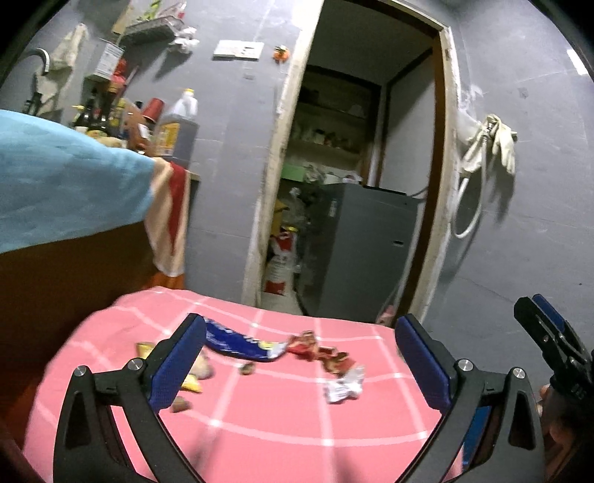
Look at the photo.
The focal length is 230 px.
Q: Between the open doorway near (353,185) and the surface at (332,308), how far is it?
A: Approximately 66.2 cm.
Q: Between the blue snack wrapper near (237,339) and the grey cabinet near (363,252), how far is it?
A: Approximately 98.8 cm.
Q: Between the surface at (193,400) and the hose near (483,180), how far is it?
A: Approximately 102.1 cm.
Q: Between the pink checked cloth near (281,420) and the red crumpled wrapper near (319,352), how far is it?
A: Approximately 13.6 cm.
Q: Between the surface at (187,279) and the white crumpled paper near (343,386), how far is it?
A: Approximately 66.7 cm.
